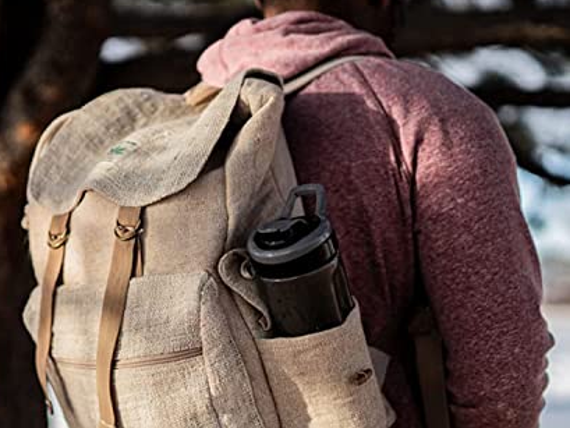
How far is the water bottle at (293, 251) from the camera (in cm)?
118.4
